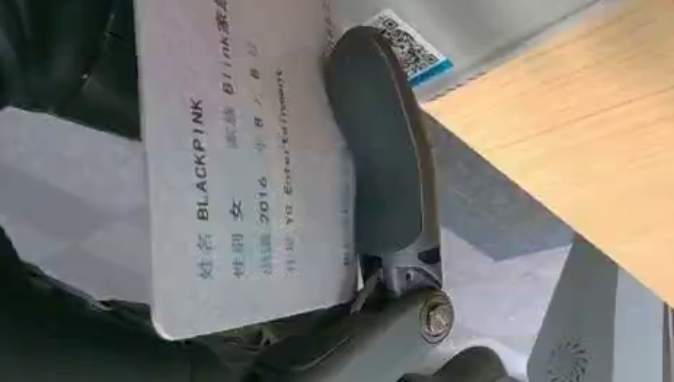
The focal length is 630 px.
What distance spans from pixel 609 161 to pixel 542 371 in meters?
1.111

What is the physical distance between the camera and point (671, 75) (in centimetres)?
18.7

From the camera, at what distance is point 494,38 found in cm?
15.3

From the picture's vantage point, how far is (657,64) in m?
0.185

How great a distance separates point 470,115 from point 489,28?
7.7 cm

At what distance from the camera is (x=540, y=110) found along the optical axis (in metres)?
0.214

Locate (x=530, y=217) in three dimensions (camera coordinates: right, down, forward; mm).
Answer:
(554, 77, 1752)

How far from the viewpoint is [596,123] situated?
21.4cm

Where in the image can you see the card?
[229, 137]

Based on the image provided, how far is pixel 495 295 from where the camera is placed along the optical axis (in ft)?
7.595

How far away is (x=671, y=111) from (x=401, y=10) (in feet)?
0.356

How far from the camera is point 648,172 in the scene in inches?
9.11

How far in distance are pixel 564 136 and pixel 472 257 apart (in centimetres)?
189.6

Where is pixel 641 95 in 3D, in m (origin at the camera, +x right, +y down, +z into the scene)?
(0.099, -0.031, 0.197)

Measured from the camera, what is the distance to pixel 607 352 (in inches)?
44.84
